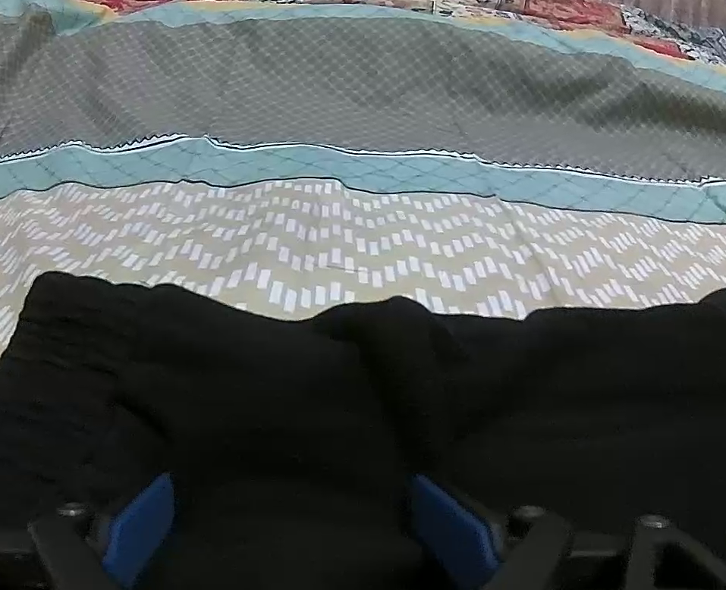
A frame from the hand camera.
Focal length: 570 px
### How much depth separates the spot at pixel (x=38, y=440) from the spot at pixel (x=680, y=265)? I need it in centimetres. No need to be exact. Digits only.
20

### Give the depth of the spot at pixel (x=454, y=247) relative to the camera. I need it in centimetres. No need to be exact. Digits only.
31

### The spot at pixel (x=560, y=403) and the spot at pixel (x=78, y=240): which one is nearer to the camera?
spot at pixel (x=560, y=403)

### What distance separates the spot at pixel (x=58, y=476) from the camera? I need it in centimetres. No need to be exact. Digits only.
12

### What distance is the spot at pixel (x=483, y=231) from the camera at? I need it in centimetres. No need to be exact. Digits only.
33

